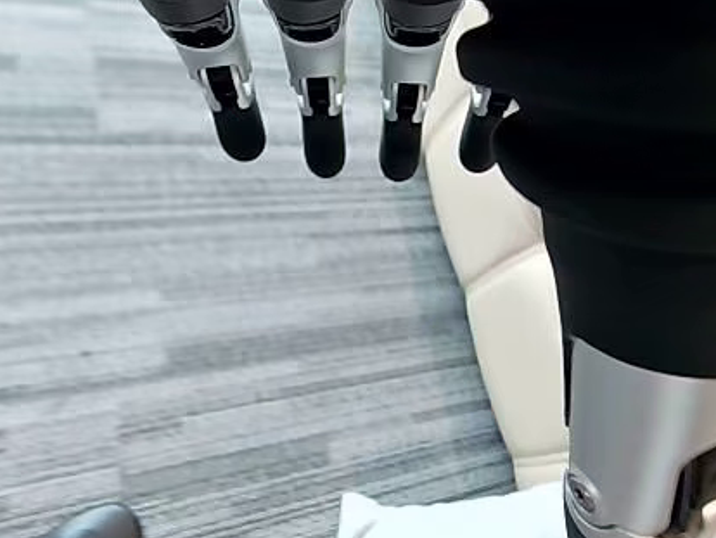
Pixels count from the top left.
What depth would a depth sensor at the camera report for point x=452, y=486, in centimeters? Round it.
=> 60 centimetres
What depth would a depth sensor at the camera report for point x=421, y=208, in centimeters? Round it.
=> 75 centimetres
What depth would a depth sensor at the camera report for point x=590, y=495, in centimeters? Round it.
=> 7 centimetres
What depth would a depth sensor at the camera report for point x=149, y=199, in centimeters? Round it.
=> 64 centimetres
What depth would a depth sensor at the camera report for point x=192, y=179, in centimeters? Round it.
=> 66 centimetres
